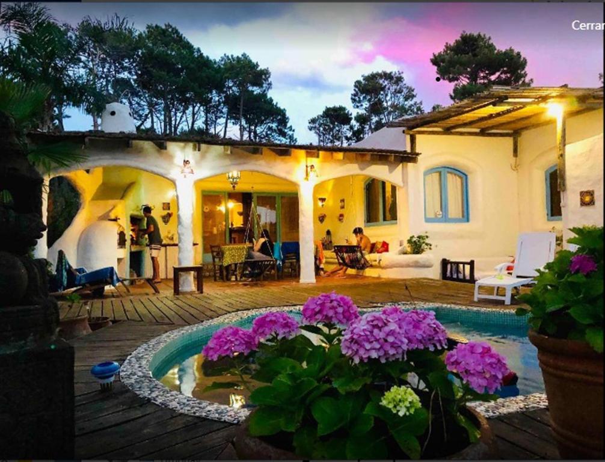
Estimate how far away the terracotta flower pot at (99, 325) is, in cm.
557.4
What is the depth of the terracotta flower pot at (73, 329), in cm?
495.3
